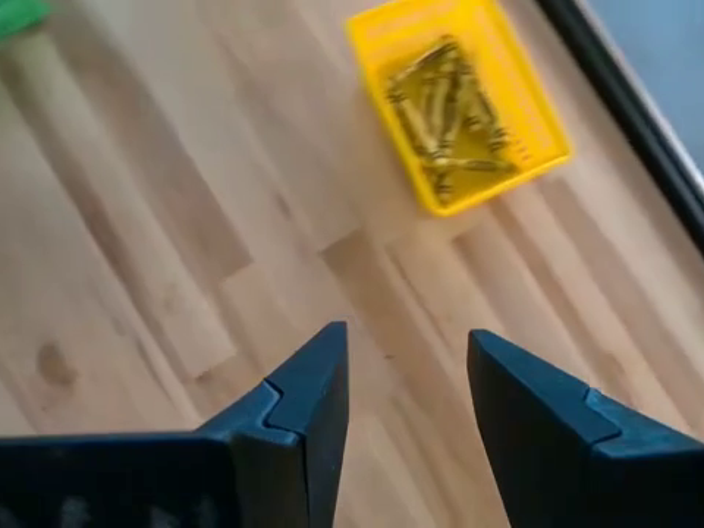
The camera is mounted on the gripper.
Operator: Which is the more distant of the surface at (13, 71) and the surface at (632, 33)?
Robot: the surface at (632, 33)
